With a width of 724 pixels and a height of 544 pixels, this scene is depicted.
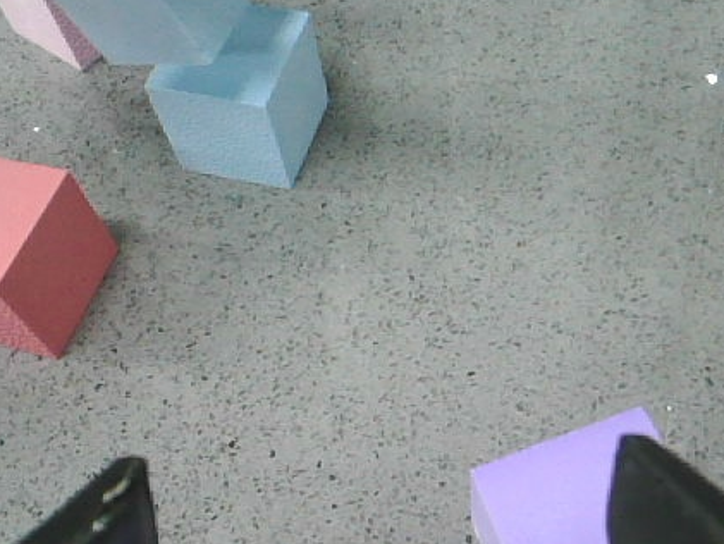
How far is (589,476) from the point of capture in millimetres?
265

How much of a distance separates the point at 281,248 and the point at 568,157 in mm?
146

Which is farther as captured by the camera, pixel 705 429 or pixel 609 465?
pixel 705 429

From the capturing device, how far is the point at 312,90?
0.419 m

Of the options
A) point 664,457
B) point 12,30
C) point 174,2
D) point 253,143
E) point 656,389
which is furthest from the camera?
point 12,30

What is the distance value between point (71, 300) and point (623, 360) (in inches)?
9.49

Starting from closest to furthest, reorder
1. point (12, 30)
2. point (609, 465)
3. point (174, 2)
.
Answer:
1. point (609, 465)
2. point (174, 2)
3. point (12, 30)

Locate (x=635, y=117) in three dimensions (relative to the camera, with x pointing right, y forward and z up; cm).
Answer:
(13.5, 42.0, 7.6)

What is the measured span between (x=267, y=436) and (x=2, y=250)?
130 millimetres

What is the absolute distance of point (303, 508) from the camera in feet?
1.091

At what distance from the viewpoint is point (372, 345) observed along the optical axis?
0.368 m

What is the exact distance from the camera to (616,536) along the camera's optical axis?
0.110 meters

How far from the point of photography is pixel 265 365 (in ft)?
1.209

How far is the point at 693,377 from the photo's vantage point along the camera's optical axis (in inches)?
13.49

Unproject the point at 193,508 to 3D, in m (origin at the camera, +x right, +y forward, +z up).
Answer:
(-0.067, 0.338, -0.094)

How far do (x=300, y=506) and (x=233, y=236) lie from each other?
0.138 m

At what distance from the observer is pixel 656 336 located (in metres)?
0.355

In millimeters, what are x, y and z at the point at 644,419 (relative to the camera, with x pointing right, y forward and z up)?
(91, 273, -48)

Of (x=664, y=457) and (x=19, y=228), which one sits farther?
(x=19, y=228)

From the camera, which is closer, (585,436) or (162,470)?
(585,436)

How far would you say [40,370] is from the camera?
380mm

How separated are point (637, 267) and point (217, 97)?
0.200 m

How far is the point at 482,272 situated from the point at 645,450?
0.276m
